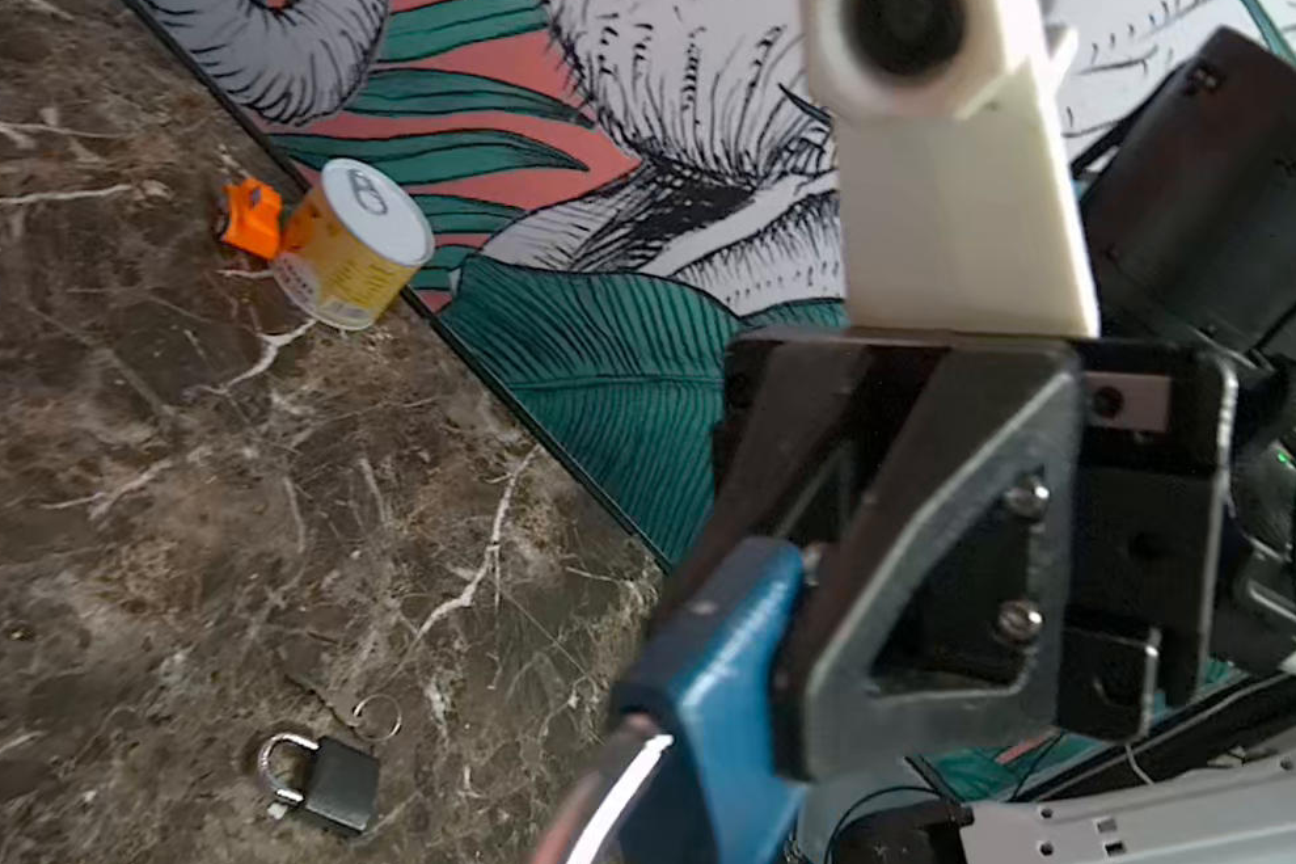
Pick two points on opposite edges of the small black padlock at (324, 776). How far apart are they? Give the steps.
Real size ≈ 5.2 cm
Edges: (263, 742), (374, 805)
Size in the image = √((374 - 263)² + (805 - 742)²) = 128 px
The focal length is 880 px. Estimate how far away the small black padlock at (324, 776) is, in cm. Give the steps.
Depth = focal length · real size / size in the image = 880 · 5.2 / 128 = 35.8 cm
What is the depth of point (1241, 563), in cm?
24.1
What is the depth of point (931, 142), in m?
0.16
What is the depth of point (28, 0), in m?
0.51
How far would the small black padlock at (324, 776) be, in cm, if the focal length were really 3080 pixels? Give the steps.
Depth = focal length · real size / size in the image = 3080 · 5.2 / 128 = 125.1 cm
